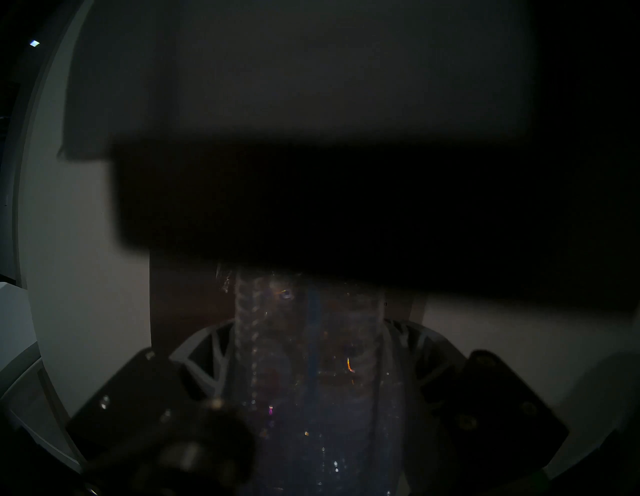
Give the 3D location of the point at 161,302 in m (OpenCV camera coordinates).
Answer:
(-0.177, 0.060, 0.255)

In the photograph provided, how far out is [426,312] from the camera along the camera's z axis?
34.9 cm

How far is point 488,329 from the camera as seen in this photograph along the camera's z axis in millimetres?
368

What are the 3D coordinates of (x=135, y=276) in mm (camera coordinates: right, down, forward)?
(-206, 31, 250)

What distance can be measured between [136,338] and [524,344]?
612 millimetres

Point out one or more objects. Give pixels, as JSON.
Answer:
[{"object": "cleaner bottle", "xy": [312, 363]}]

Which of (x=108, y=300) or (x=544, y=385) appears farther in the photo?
(x=544, y=385)

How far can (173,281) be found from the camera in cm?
25.3

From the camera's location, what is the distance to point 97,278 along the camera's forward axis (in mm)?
247

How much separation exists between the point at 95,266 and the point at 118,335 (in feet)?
0.288

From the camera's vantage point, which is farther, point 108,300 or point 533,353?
point 533,353

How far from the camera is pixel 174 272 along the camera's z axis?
251mm

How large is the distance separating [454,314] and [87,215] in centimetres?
50.9

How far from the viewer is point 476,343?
369 mm

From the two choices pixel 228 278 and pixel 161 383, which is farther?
pixel 228 278

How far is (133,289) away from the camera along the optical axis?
252 millimetres

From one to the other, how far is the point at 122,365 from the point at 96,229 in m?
0.175

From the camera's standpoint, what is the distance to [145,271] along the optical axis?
25.0cm
